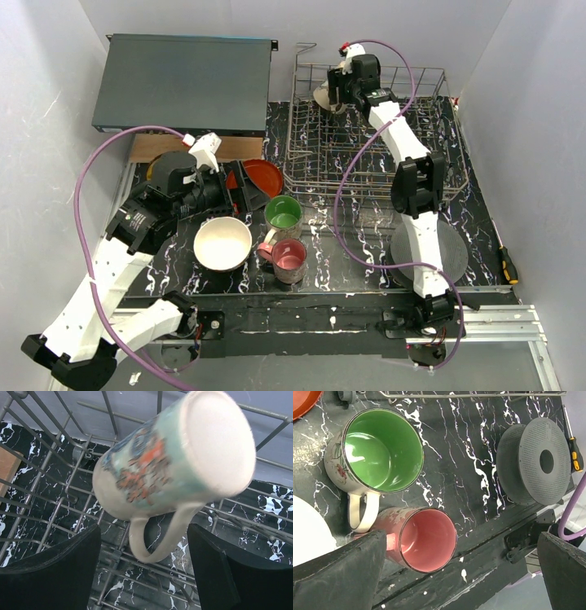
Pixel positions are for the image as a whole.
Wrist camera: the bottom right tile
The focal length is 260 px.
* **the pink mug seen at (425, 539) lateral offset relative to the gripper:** left 0.059 m
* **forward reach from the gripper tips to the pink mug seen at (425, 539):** 0.137 m
